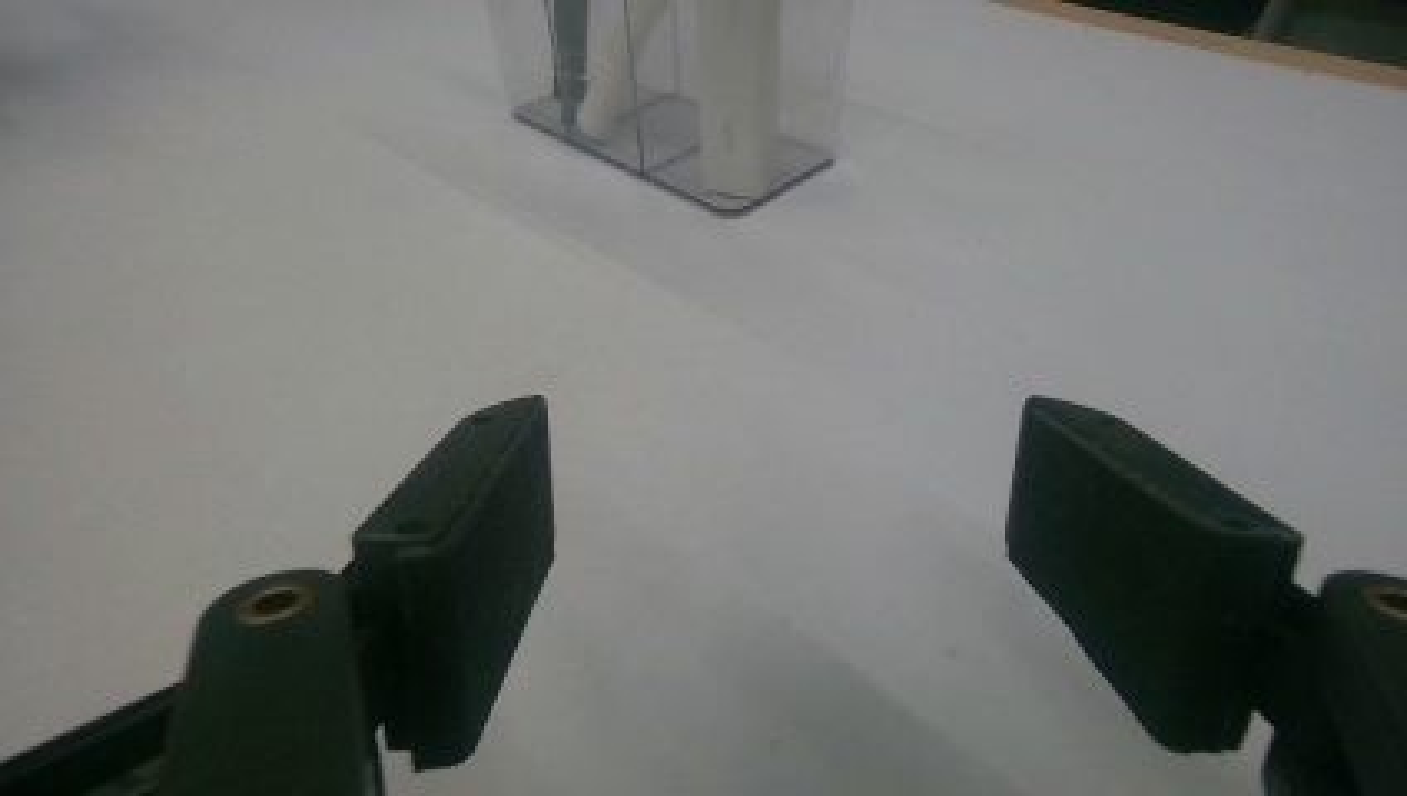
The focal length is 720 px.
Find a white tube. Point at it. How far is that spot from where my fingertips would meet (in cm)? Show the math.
Where the fingertips would meet: at (760, 439), depth ~ 11.2 cm
White tube: at (731, 101), depth ~ 20.8 cm
Ahead = object depth - fingertip depth = 20.8 - 11.2 = 9.6 cm
Right of the fingertips ~ -0.1 cm
Down from the fingertips ~ -9.2 cm
Total distance = sqrt(ahead**2 + right**2 + down**2) = sqrt(9.6**2 + (-0.1)**2 + (-9.2)**2) = 13.3 cm
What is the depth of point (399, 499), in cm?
7.1
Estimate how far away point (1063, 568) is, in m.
0.086
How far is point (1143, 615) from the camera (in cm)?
7.4
